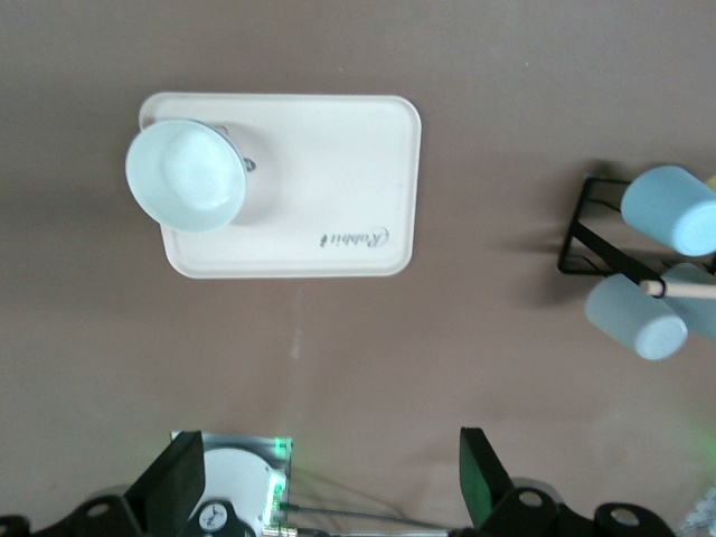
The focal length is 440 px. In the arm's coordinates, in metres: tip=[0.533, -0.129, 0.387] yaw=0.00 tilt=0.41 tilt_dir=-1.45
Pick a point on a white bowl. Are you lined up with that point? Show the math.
White bowl: pixel (185, 168)
Where the gripper would land: (333, 167)
Gap right in the picture ≈ -0.164 m
Gap up in the picture ≈ 0.009 m
Picture right, in the arm's axes = (cos(yaw), sin(yaw)) = (cos(0.00), sin(0.00)) = (1.000, 0.000)
Picture up, in the arm's axes = (-sin(yaw), cos(yaw)) = (0.000, 1.000)
Move = gap right * picture right + gap up * picture up = -0.164 * (1.000, 0.000) + 0.009 * (0.000, 1.000) = (-0.164, 0.009) m
New position = tip + move = (0.533, -0.129) + (-0.164, 0.009) = (0.369, -0.120) m
Distance to move = sqrt((-0.164)^2 + 0.009^2) = 0.164 m
Lined up (within 0.02 m)? 0.164 >= 0.02, so no
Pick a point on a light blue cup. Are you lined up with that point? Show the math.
Light blue cup: pixel (667, 204)
Where the gripper would land: (333, 167)
Gap right in the picture ≈ 0.322 m
Gap up in the picture ≈ -0.011 m
Picture right, in the arm's axes = (cos(yaw), sin(yaw)) = (cos(0.00), sin(0.00)) = (1.000, 0.000)
Picture up, in the arm's axes = (-sin(yaw), cos(yaw)) = (0.000, 1.000)
Move = gap right * picture right + gap up * picture up = 0.322 * (1.000, 0.000) + (-0.011) * (0.000, 1.000) = (0.322, -0.011) m
New position = tip + move = (0.533, -0.129) + (0.322, -0.011) = (0.855, -0.140) m
Distance to move = sqrt(0.322^2 + (-0.011)^2) = 0.322 m
Lined up (within 0.02 m)? 0.322 >= 0.02, so no
